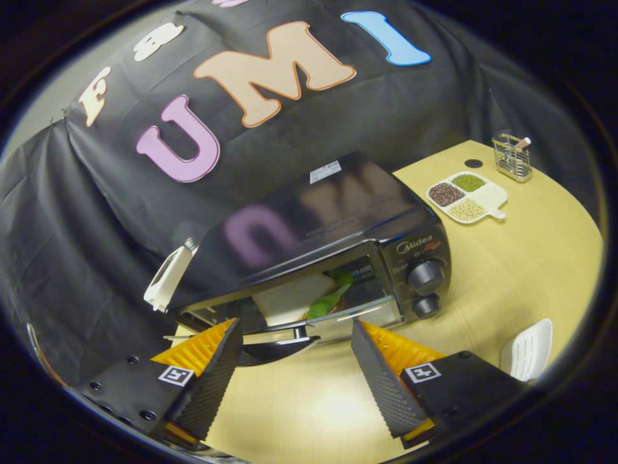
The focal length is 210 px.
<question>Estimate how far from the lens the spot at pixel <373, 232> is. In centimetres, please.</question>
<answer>14.8</answer>
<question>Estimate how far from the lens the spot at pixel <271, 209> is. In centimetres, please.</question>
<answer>28.0</answer>
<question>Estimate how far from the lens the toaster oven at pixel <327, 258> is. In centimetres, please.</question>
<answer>15.3</answer>
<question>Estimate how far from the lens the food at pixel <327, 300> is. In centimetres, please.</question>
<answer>23.2</answer>
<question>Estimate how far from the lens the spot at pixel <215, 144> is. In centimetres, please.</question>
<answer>53.6</answer>
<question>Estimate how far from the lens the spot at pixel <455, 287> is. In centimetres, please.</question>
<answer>25.7</answer>
